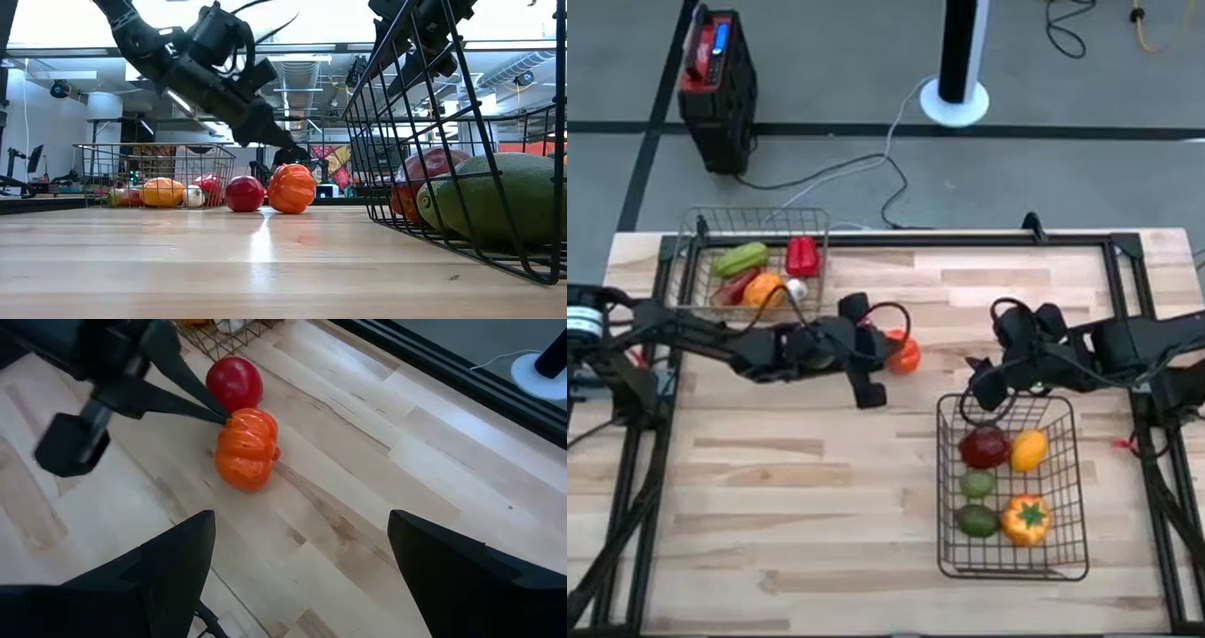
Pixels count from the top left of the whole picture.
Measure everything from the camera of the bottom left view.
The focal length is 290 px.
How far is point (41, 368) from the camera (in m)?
0.439
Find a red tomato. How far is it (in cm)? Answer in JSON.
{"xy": [235, 381], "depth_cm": 32.6}
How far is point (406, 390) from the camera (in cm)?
36.9
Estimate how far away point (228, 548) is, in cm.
29.4
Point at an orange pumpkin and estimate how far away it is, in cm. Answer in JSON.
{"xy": [246, 448], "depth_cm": 27.1}
